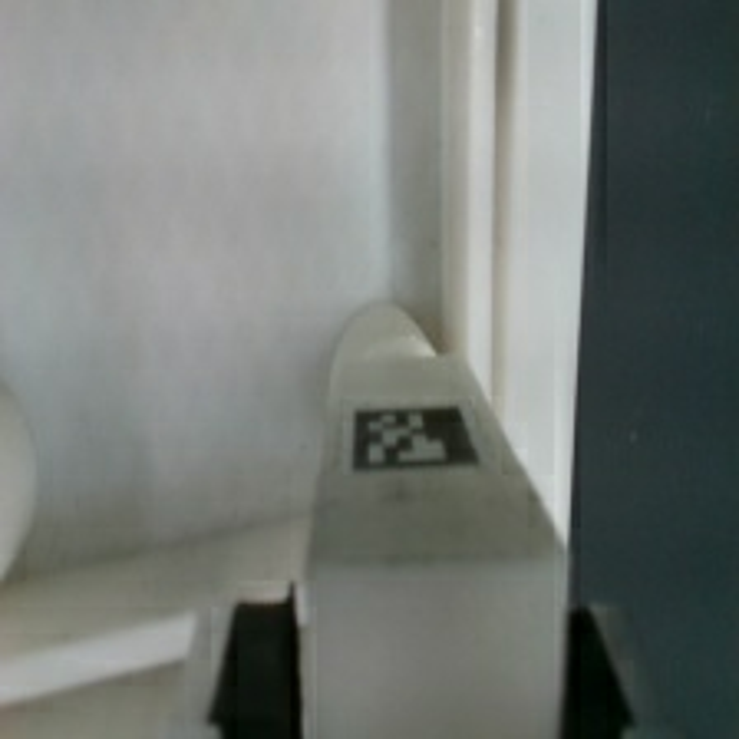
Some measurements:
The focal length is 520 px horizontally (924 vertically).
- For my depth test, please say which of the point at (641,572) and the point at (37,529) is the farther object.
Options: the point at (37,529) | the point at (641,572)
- the point at (641,572)
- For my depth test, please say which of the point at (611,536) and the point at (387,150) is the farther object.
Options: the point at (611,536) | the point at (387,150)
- the point at (611,536)
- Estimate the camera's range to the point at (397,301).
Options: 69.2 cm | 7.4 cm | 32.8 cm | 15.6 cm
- 15.6 cm
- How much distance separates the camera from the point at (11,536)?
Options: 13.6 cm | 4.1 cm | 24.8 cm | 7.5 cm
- 13.6 cm
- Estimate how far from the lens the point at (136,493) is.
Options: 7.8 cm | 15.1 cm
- 15.1 cm
